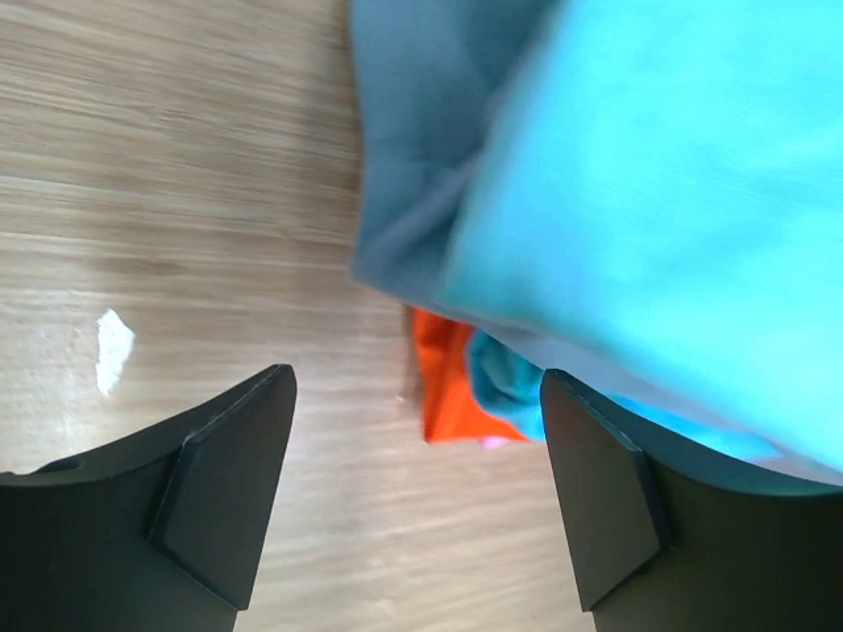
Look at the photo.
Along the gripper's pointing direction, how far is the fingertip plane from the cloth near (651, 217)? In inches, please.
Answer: ~0.5 in
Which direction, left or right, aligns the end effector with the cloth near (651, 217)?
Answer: right
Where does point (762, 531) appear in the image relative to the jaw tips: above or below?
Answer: below
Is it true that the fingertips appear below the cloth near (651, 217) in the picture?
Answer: yes
